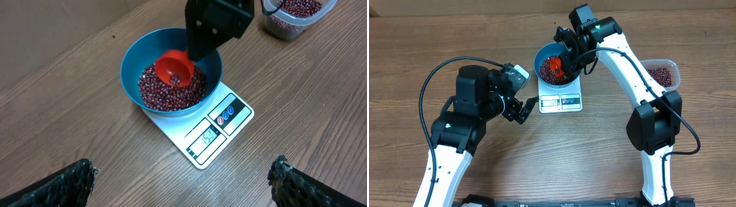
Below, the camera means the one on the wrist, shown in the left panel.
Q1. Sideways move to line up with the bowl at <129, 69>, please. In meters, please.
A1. I'd say 0.096 meters left.

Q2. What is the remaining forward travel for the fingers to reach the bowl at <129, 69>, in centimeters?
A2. 24.9 centimeters more.

